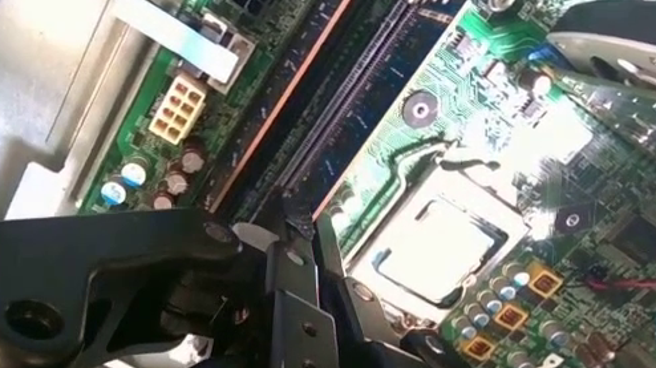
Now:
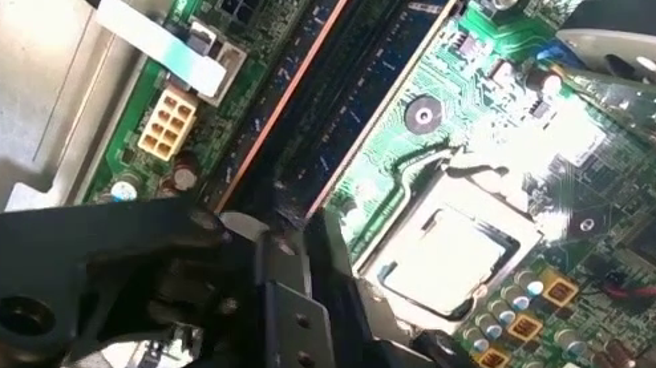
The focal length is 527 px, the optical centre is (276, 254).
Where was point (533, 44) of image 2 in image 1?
[525, 45]
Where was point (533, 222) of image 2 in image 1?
[521, 216]
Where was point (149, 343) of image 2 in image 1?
hidden
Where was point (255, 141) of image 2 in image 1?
[260, 128]
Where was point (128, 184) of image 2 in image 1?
[137, 165]
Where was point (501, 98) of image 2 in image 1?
[494, 96]
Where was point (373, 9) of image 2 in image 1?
[376, 7]
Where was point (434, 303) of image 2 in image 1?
[425, 291]
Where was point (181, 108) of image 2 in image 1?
[191, 94]
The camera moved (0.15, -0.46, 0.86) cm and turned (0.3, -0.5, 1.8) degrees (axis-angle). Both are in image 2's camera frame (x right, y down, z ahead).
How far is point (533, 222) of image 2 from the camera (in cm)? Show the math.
In image 1: (521, 216)
Lens distortion: small
With the camera's turn undone = (521, 216) rotated by (-0.3, 0.5, -1.8) degrees = (525, 211)
Disparity in y = 211 − 222 = -11 px
Pixels from centre = 211 − 254 = -43 px
Depth = (focal length × move down − pixels from centre × move ahead) / disparity = (527 × (-0.46) − (-43) × 0.86) / (-11) = (-242.42 − (-36.98)) / (-11) = -205.44 / (-11) = 18.7 cm
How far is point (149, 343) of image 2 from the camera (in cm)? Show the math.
In image 1: hidden, so can't triangulate
Depth ≈ 18.0 cm
